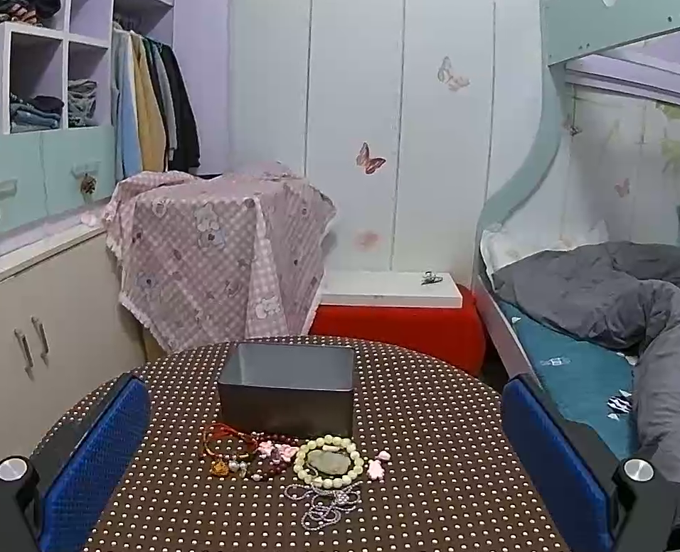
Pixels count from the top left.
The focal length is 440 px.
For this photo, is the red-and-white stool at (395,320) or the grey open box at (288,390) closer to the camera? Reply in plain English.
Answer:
Of the red-and-white stool at (395,320) and the grey open box at (288,390), the camera is closer to the grey open box.
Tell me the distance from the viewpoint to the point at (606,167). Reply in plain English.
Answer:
Looking through the camera, the point at (606,167) is about 1.71 m away.
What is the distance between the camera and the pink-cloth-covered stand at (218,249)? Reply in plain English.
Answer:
Seen from the camera, the pink-cloth-covered stand at (218,249) lies at a depth of 1.20 m.
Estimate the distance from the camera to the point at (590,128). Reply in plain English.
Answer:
Along the camera's viewing axis, the point at (590,128) is 1.66 m out.
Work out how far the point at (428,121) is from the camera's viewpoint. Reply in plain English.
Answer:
Looking through the camera, the point at (428,121) is about 1.74 m away.
